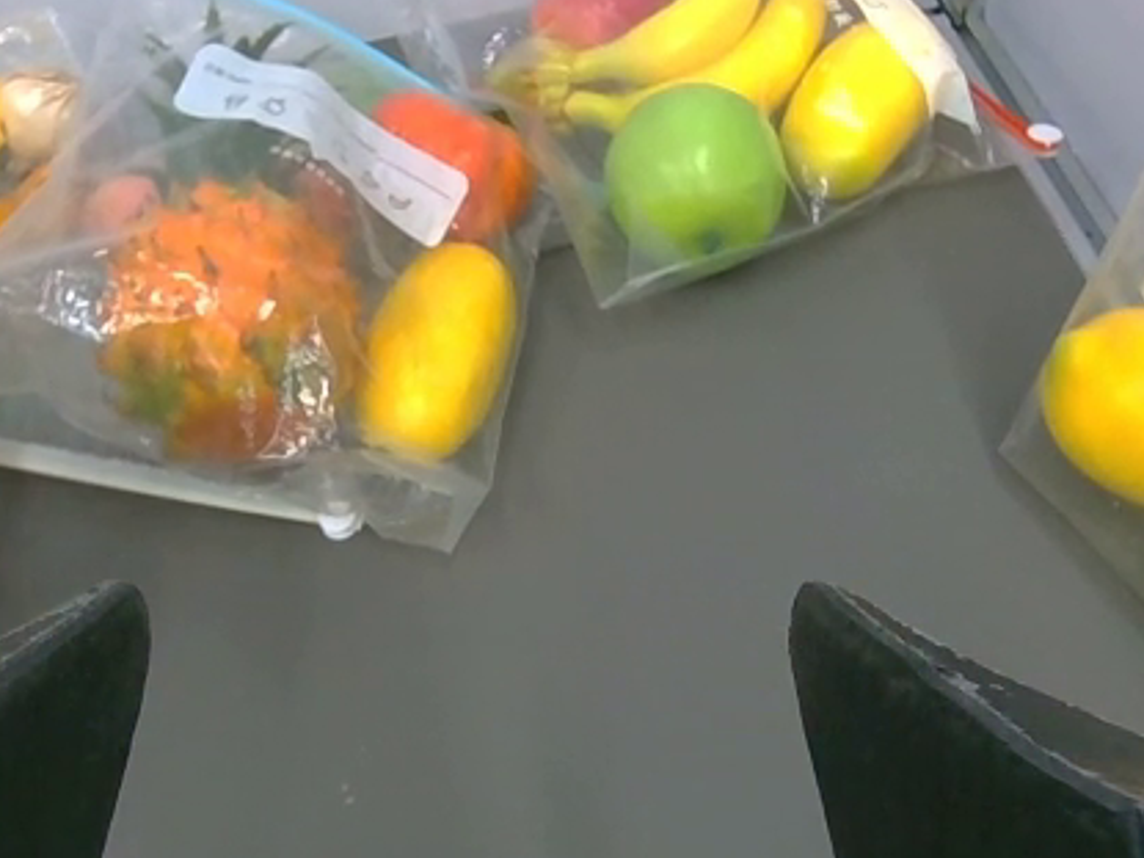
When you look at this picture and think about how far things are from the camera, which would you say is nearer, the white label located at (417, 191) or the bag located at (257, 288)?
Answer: The bag.
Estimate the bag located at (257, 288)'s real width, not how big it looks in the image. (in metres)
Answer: Probably around 0.203 metres.
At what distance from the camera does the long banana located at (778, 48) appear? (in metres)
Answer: Depth: 0.519 metres.
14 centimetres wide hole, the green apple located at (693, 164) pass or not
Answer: Yep.
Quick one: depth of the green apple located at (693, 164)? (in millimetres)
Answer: 455 millimetres, roughly.
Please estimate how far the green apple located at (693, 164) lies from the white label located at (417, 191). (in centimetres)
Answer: Best guess: 11.7 centimetres.
